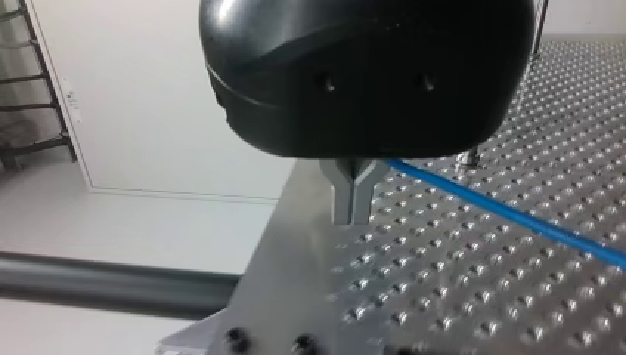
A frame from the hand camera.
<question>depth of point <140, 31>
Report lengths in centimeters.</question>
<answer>approximately 130.9 cm</answer>
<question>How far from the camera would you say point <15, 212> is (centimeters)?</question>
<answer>approximately 154.3 cm</answer>
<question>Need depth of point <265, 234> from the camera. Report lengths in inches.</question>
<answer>approximately 10.7 in</answer>
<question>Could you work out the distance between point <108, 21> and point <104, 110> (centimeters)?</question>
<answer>approximately 29.3 cm</answer>
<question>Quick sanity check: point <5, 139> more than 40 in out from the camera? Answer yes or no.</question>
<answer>yes</answer>
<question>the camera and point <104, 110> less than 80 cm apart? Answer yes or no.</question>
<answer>no</answer>
